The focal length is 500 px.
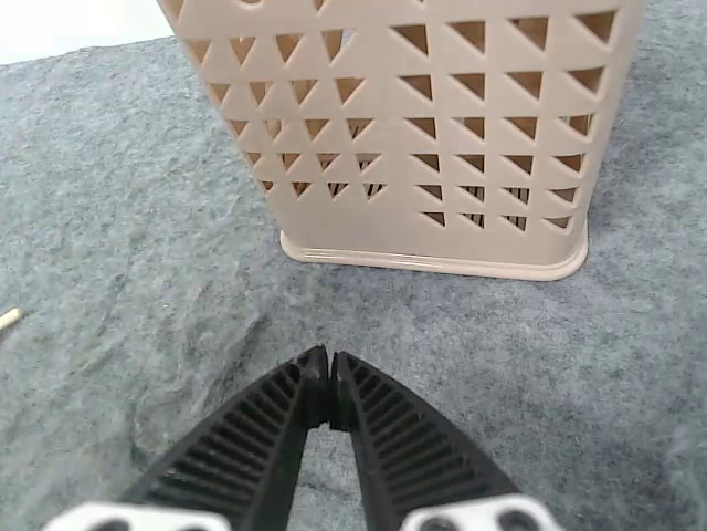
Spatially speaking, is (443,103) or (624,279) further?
(624,279)

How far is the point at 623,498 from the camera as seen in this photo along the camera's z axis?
0.16 meters

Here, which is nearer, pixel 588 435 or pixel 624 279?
pixel 588 435

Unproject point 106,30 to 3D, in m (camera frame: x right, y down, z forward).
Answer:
(-0.227, -0.207, 0.439)

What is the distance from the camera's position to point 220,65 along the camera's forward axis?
0.16 metres

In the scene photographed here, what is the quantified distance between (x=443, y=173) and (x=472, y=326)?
65 mm

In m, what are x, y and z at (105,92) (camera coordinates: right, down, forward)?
(-0.182, -0.122, 0.351)

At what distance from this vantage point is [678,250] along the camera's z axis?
0.20 m

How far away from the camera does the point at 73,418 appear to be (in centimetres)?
20.8

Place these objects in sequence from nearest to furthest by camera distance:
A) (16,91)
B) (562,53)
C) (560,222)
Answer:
(562,53)
(560,222)
(16,91)

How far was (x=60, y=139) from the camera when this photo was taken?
0.33 metres

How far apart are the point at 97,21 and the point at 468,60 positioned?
42.5 cm

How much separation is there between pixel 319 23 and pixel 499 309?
0.13 m

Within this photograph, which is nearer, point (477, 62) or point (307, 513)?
point (477, 62)

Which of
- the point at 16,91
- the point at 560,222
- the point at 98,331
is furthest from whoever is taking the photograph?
the point at 16,91

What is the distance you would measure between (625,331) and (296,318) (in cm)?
13.2

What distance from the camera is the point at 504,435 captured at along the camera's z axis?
0.576 ft

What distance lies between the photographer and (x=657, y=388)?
17.5 centimetres

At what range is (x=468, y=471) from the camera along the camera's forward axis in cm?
8.3

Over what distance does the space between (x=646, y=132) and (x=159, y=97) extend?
29.4 cm

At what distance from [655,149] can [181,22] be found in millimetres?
212

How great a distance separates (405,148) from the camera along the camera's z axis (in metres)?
0.17

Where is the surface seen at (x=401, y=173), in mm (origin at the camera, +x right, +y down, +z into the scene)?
(13, -34, 180)
